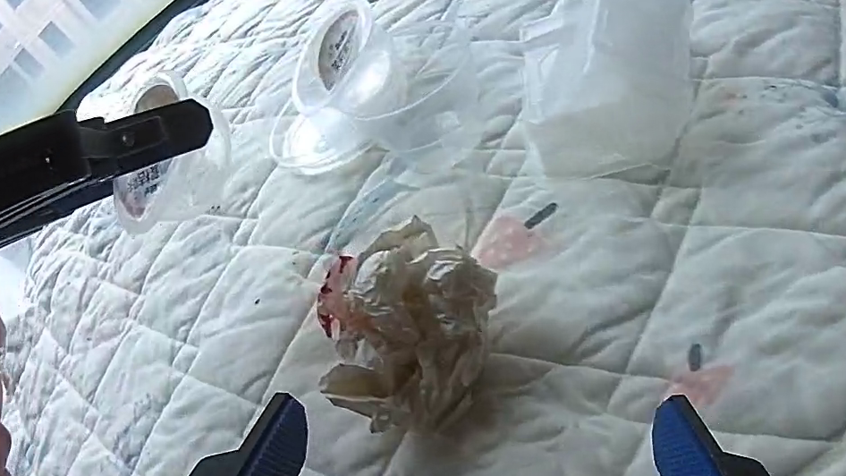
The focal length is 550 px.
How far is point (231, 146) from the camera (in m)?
0.35
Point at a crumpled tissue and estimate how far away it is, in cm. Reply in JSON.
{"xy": [418, 329], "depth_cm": 16.9}
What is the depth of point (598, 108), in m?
0.20
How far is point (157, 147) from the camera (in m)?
0.16
